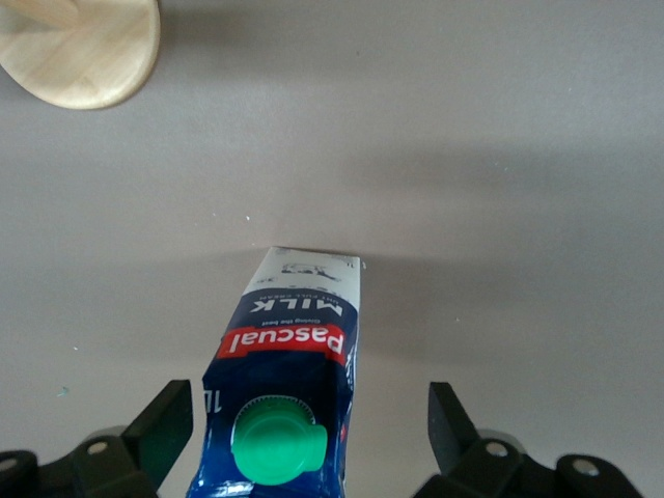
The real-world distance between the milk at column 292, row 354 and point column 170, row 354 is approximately 24.6 centimetres.
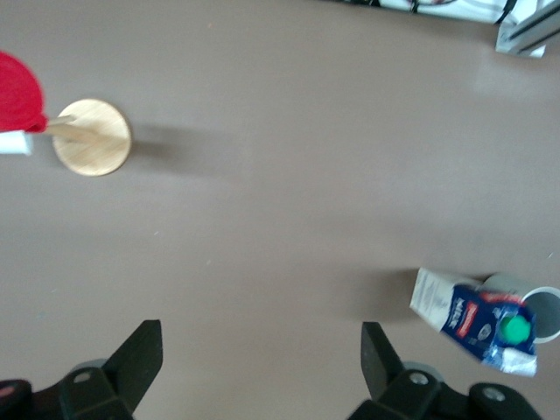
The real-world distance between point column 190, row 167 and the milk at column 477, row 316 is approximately 47.8 centimetres.
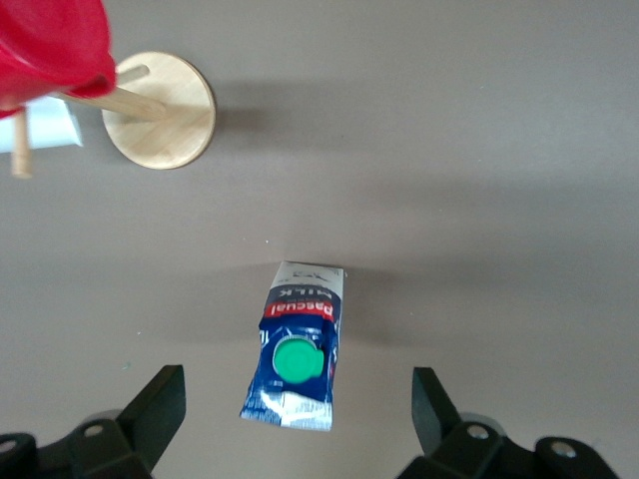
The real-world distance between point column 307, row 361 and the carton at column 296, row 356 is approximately 0.9 centimetres.
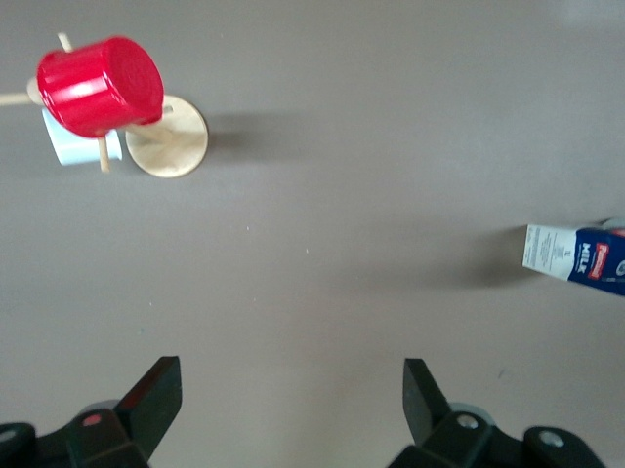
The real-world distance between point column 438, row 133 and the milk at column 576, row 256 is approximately 26.6 centimetres.
